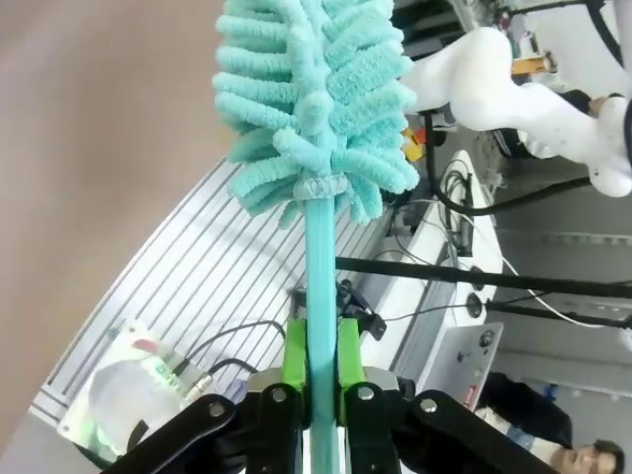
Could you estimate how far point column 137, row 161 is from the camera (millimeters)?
445 mm
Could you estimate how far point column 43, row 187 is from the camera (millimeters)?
364 mm
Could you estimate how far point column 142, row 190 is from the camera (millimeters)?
454 mm
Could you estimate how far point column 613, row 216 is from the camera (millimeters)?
2468 mm
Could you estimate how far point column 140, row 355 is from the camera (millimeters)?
575 mm
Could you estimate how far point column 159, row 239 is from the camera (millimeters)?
615 mm
